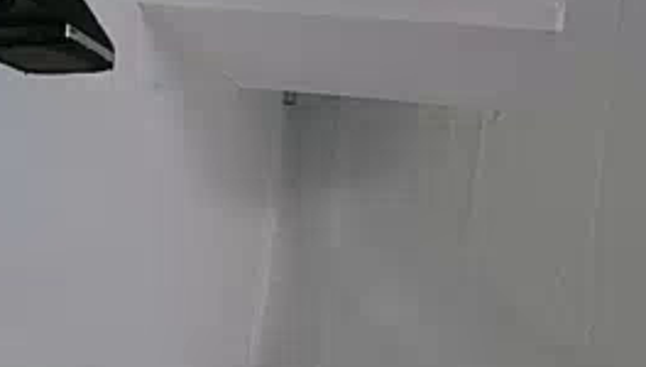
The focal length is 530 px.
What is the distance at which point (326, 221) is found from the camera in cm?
103.4

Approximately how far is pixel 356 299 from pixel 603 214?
495 mm

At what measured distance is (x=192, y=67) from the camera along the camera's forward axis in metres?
0.660

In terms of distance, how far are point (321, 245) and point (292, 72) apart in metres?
0.433

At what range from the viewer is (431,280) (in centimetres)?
99.3

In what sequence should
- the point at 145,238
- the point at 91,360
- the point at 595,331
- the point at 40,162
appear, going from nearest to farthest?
the point at 40,162
the point at 91,360
the point at 145,238
the point at 595,331

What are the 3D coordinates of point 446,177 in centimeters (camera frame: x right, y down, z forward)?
(23.9, -1.1, 101.3)

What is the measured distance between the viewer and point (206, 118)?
2.340 feet

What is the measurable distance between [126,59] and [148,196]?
0.472 ft

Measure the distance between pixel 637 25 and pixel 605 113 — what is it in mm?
181

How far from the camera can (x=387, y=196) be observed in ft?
3.360

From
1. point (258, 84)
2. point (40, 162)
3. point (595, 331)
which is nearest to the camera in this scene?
point (40, 162)

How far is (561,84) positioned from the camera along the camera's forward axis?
100.4 cm

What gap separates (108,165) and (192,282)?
0.821 ft

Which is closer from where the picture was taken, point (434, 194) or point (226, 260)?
point (226, 260)

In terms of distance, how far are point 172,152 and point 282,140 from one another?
0.441m

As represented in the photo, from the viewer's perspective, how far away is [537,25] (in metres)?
0.465

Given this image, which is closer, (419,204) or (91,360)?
(91,360)

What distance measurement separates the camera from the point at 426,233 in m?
1.005

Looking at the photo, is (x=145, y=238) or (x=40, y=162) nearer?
(x=40, y=162)

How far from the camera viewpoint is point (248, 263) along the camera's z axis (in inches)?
36.31

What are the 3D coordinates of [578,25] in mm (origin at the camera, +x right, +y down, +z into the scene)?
(492, -303, 1015)

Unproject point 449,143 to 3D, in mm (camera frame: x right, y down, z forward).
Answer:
(244, -77, 1020)
